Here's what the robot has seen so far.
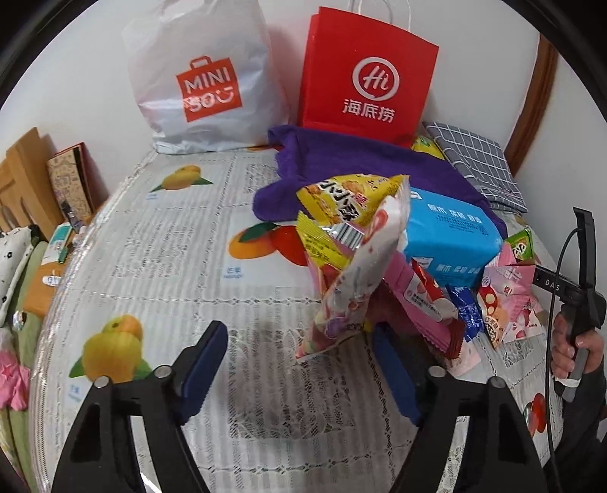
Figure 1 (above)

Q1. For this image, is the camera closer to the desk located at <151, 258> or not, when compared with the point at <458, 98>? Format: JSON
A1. {"answer": true}

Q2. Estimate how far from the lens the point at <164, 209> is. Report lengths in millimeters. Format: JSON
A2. {"answer_mm": 230}

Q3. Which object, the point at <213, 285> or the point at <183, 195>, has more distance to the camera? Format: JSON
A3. {"answer": "point at <183, 195>"}

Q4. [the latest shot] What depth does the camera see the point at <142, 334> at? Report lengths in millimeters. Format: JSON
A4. {"answer_mm": 139}

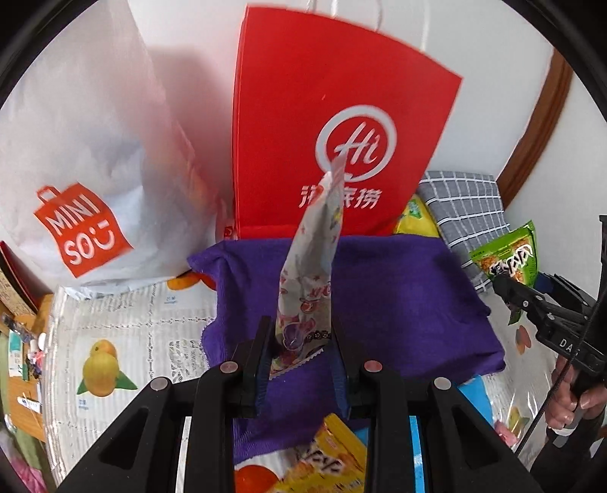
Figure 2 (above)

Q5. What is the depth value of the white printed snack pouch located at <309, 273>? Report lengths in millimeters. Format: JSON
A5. {"answer_mm": 82}

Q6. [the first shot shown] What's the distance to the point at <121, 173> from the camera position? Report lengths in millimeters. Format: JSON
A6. {"answer_mm": 459}

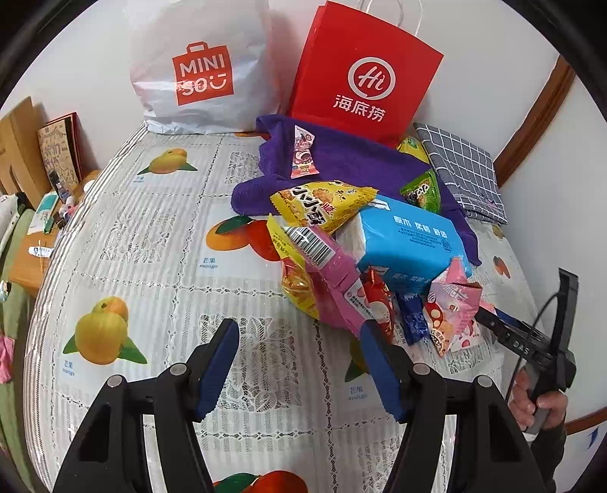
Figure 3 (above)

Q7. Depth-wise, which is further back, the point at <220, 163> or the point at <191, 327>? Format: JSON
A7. {"answer": "point at <220, 163>"}

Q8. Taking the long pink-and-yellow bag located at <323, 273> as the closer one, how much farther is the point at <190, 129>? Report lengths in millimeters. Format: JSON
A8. {"answer_mm": 167}

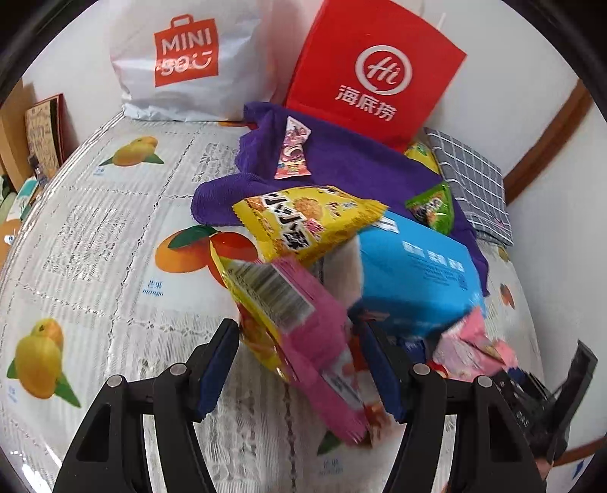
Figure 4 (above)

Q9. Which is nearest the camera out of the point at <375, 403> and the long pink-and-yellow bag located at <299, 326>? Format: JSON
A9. {"answer": "long pink-and-yellow bag located at <299, 326>"}

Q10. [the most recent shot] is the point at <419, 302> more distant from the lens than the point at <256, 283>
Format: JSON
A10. {"answer": true}

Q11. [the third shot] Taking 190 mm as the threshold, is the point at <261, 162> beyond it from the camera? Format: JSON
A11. {"answer": true}

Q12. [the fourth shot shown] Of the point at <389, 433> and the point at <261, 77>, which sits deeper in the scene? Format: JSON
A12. {"answer": "point at <261, 77>"}

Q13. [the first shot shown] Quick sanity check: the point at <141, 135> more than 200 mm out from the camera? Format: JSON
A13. {"answer": true}

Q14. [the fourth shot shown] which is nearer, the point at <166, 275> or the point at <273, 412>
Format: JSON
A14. {"answer": "point at <273, 412>"}

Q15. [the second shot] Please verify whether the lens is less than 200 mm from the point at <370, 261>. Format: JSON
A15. {"answer": false}

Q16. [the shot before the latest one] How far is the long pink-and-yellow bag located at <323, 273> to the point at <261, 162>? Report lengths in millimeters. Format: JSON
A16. {"answer_mm": 192}

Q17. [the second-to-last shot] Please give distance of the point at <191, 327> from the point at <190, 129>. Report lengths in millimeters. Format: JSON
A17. {"answer_mm": 327}

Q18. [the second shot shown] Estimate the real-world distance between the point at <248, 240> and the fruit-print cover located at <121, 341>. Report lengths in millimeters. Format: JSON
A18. {"answer_mm": 185}

